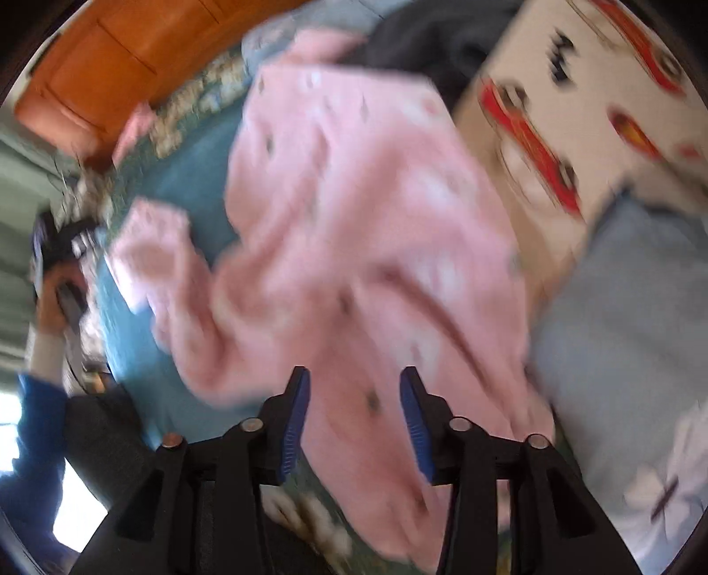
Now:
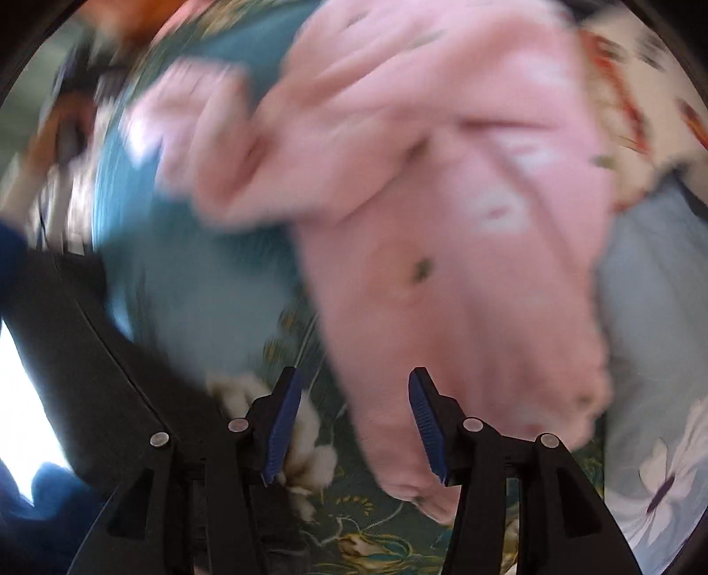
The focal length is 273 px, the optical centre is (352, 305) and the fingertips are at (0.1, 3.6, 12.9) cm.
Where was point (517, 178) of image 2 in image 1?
[430, 309]
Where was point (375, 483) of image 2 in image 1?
[378, 556]
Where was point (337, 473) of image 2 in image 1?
[353, 544]
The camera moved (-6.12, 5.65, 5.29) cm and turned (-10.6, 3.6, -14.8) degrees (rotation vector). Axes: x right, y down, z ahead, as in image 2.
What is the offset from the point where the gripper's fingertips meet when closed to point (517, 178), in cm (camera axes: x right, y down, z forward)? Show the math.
In image 1: (430, 309)
Lens distortion: too large to triangulate
Depth ≈ 14.5 cm
Right of the camera ≈ 11.1 cm
Down from the camera ≈ -8.6 cm
Offset = (right, down, depth) - fingertips = (11.1, -8.6, 14.5) - (0.1, 3.6, 12.9) = (11.0, -12.2, 1.6) cm
Between the fingers? no
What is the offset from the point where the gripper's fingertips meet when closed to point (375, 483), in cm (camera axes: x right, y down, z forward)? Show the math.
In image 1: (378, 556)
Lens distortion: too large to triangulate
Depth ≈ 17.2 cm
Right of the camera ≈ 1.7 cm
Down from the camera ≈ 13.3 cm
Offset = (right, down, depth) - fingertips = (1.7, 13.3, 17.2) - (0.1, 3.6, 12.9) = (1.6, 9.7, 4.3) cm
Between the fingers? no
